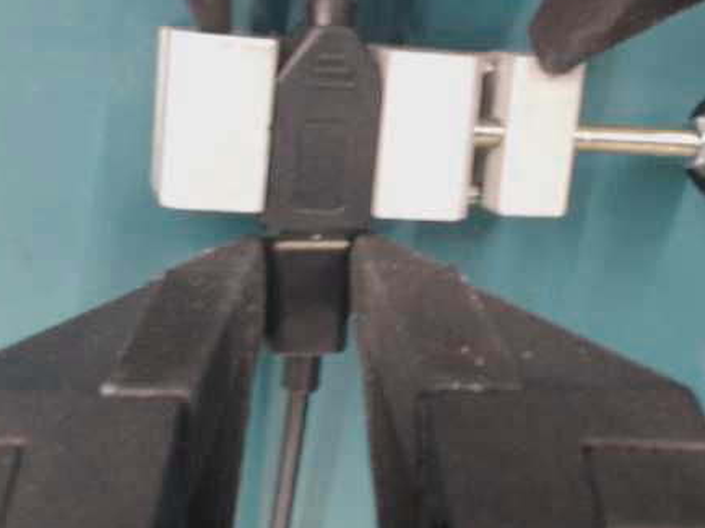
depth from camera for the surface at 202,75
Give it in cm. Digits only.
15.7

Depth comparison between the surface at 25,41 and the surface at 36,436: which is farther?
surface at 25,41

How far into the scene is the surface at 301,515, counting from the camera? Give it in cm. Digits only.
18.6

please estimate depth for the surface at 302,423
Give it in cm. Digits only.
17.7

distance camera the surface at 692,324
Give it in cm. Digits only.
19.7

